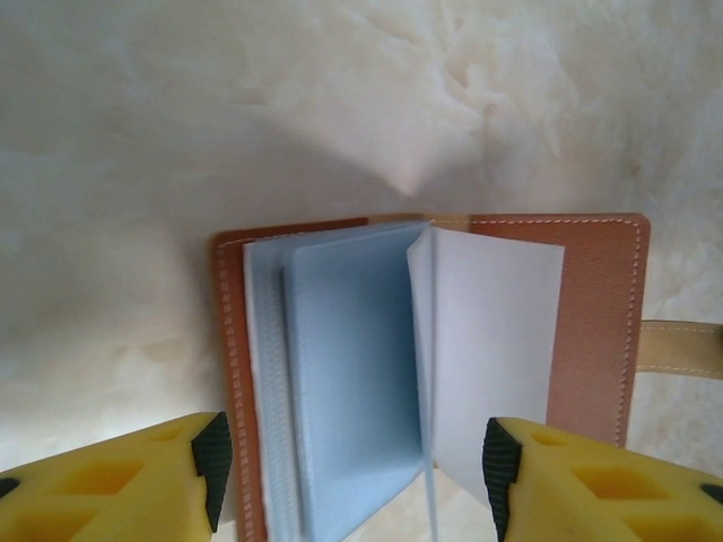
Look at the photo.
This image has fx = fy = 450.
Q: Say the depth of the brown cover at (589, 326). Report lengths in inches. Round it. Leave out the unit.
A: 6
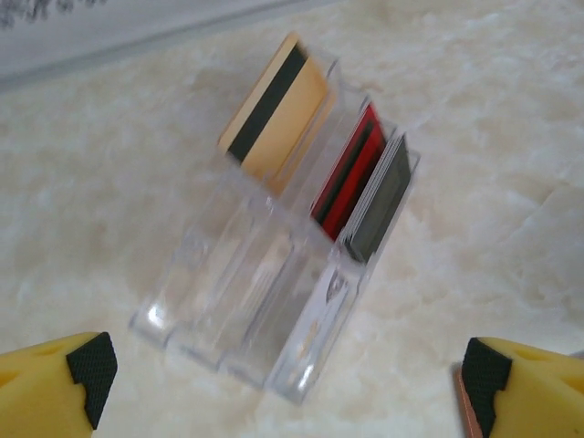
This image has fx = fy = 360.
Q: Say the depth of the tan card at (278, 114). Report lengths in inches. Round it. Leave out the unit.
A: 9
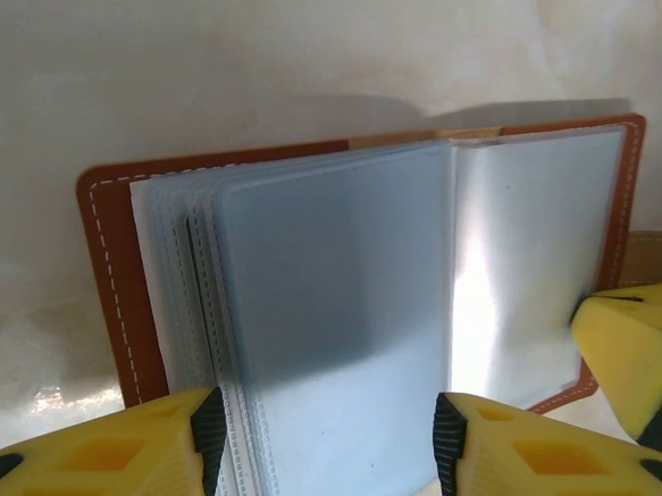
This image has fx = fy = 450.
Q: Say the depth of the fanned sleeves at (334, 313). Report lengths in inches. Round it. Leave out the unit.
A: 4
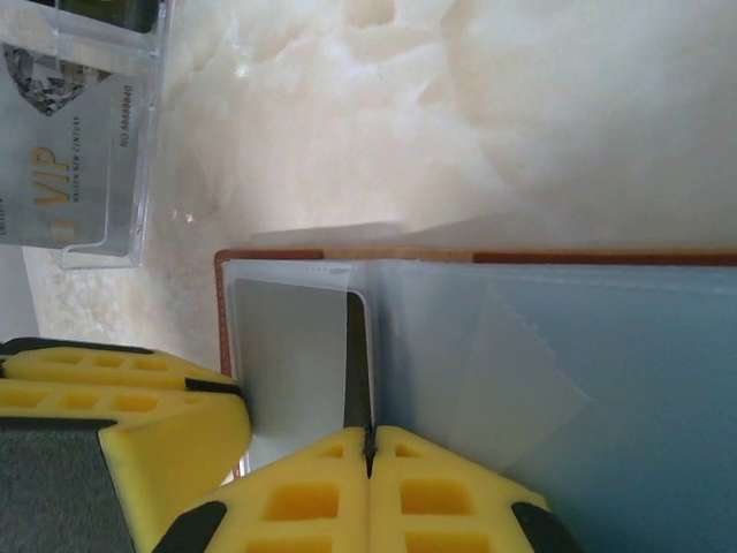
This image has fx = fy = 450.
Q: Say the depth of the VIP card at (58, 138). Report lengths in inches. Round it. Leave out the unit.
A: 7
